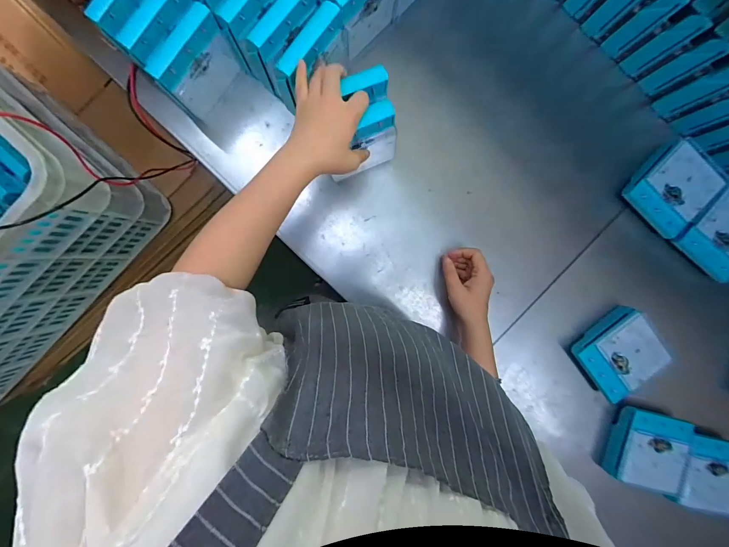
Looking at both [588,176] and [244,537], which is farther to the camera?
[588,176]

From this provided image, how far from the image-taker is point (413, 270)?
0.50m

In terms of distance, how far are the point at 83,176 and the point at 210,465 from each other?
0.51 metres

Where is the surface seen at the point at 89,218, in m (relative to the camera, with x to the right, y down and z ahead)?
(-0.430, -0.087, 0.510)

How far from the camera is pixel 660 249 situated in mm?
513

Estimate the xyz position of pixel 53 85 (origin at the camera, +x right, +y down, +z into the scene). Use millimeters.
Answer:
(-648, -393, 679)

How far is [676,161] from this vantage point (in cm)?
47.7

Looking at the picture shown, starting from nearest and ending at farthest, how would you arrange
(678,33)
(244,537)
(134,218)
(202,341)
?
1. (244,537)
2. (202,341)
3. (678,33)
4. (134,218)

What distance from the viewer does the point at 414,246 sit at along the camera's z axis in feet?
1.63

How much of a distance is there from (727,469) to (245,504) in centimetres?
73.2

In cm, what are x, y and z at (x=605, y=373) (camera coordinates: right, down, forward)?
(35.7, 14.9, 48.3)

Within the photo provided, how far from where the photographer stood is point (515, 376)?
51.7cm

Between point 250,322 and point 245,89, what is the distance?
1.304 feet

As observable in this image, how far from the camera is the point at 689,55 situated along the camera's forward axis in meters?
0.43

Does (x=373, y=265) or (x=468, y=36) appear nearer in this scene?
(x=373, y=265)

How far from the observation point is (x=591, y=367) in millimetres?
487

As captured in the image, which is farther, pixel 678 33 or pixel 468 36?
pixel 468 36

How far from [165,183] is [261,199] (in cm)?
51.6

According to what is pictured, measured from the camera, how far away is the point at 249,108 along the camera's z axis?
47.7 centimetres

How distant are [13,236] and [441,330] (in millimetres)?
594

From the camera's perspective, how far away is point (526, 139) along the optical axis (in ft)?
1.86

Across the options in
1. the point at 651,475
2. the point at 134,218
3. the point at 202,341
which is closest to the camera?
the point at 202,341

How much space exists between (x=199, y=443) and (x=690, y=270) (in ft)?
2.29
